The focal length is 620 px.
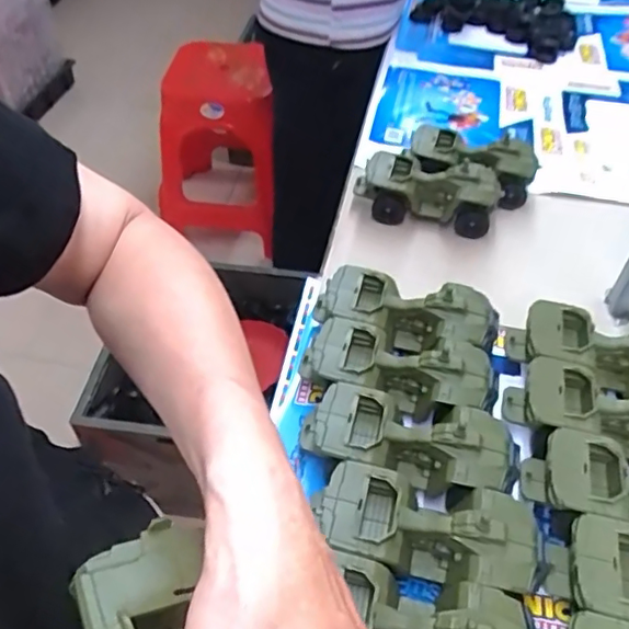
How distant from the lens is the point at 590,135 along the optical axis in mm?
1026

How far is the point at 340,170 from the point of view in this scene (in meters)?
1.298

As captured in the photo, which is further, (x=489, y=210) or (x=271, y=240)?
(x=271, y=240)

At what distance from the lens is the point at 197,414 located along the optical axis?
0.860 feet

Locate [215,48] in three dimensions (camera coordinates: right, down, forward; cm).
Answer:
(-25.5, -68.4, 159.0)

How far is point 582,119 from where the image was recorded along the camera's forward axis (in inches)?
41.25

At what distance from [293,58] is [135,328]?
38.14 inches

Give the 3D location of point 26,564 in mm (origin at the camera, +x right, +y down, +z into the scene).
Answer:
(-97, 85, 209)

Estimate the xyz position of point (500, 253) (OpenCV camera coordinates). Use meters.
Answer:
(0.258, -0.085, 0.858)

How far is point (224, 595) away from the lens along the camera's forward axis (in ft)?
0.683

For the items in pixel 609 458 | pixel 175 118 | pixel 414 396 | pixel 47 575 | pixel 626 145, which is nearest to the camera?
pixel 47 575

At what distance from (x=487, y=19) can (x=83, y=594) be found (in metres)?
1.281

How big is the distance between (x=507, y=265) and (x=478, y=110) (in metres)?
0.352

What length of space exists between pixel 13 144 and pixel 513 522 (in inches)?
17.54

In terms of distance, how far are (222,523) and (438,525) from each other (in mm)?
325

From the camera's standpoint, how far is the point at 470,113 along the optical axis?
3.417 ft

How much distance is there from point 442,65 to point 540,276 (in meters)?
0.531

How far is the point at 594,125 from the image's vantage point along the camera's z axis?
1043 millimetres

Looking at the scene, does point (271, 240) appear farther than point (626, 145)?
Yes

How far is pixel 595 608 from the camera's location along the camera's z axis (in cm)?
46.3

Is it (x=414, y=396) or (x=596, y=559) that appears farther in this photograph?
(x=414, y=396)

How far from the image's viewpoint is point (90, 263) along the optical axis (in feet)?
1.089

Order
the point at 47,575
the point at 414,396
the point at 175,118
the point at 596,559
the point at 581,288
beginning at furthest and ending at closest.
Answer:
the point at 175,118 > the point at 581,288 > the point at 414,396 > the point at 596,559 > the point at 47,575
